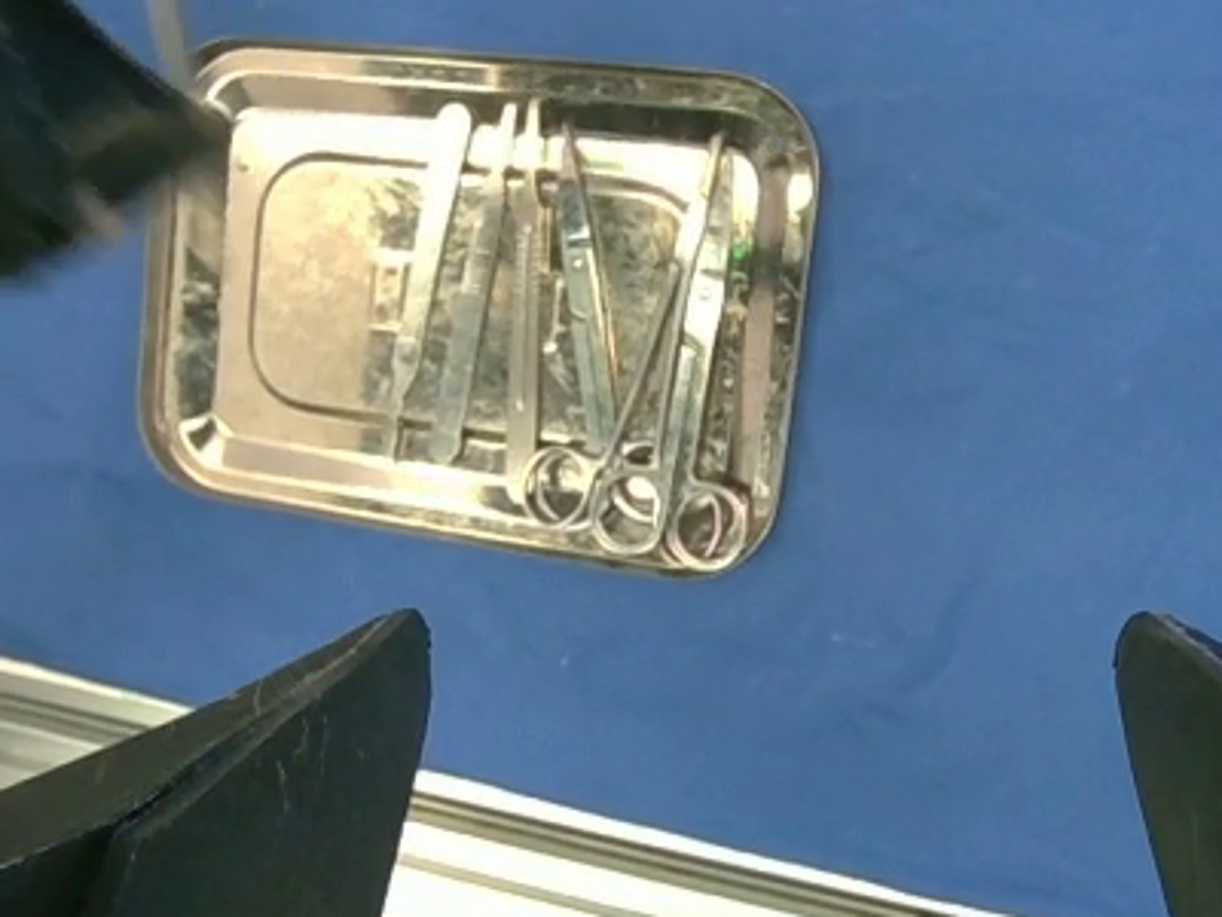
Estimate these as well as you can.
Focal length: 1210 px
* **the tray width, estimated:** 164 mm
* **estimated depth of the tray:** 413 mm
